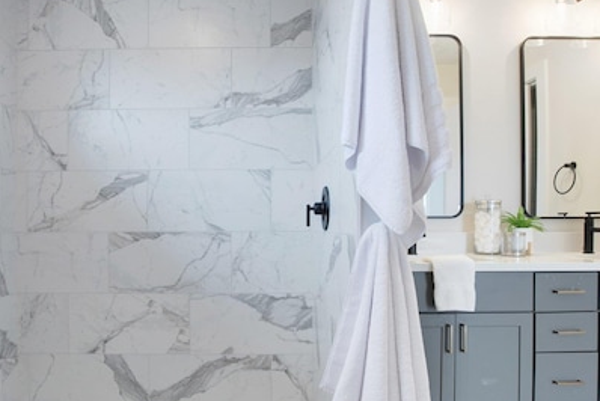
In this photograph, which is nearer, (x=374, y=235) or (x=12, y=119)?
(x=374, y=235)

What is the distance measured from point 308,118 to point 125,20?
0.97 meters

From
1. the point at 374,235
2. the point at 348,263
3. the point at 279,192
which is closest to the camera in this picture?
the point at 374,235

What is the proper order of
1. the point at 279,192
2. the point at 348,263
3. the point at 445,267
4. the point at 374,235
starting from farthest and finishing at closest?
the point at 279,192 > the point at 445,267 > the point at 348,263 > the point at 374,235

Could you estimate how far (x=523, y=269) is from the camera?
6.43 feet

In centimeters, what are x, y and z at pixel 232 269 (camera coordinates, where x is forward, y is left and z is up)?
(220, 32, -32)

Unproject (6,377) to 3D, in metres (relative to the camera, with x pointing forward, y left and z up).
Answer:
(1.97, 1.31, -0.79)

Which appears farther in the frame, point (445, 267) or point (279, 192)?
point (279, 192)

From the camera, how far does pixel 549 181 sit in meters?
2.52

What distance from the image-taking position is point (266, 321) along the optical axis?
2196 millimetres

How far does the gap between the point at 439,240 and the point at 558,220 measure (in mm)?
647

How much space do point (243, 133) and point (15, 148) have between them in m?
1.07

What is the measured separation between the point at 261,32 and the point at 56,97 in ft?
3.32

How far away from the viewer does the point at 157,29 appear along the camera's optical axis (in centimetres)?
225

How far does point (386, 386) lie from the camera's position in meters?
1.08

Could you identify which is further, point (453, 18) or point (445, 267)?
point (453, 18)

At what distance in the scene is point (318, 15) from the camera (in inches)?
84.2

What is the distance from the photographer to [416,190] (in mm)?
1179

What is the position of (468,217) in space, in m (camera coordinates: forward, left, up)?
(2.49, -0.85, -0.09)

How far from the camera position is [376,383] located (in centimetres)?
108

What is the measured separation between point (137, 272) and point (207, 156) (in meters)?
0.64

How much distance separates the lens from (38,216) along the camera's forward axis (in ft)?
7.03

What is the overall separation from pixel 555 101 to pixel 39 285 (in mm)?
2684
